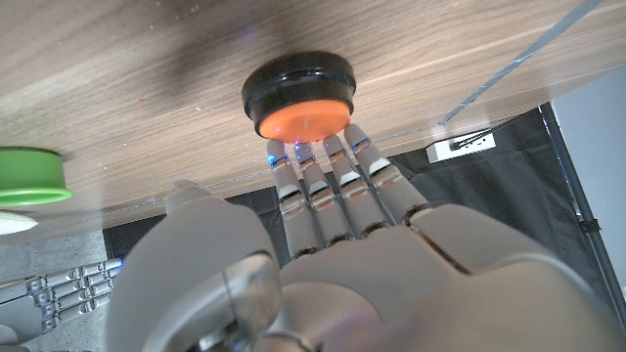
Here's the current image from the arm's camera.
- Tell me the distance between the camera and the point at <508, 212>. No need to be exact.
- ~59 cm.
- Say the depth of the point at <550, 193>. No need to be exact.
- ~56 cm.
- Depth estimate for the point at <477, 181>, please. No need to be exact.
- ~60 cm.
- Next, the distance between the point at <508, 212> and the point at <477, 181>. No need to be exact.
- ~11 cm.
- From the point at <514, 153>, how far is the point at <512, 186>? No need to be exact.
- ~8 cm.
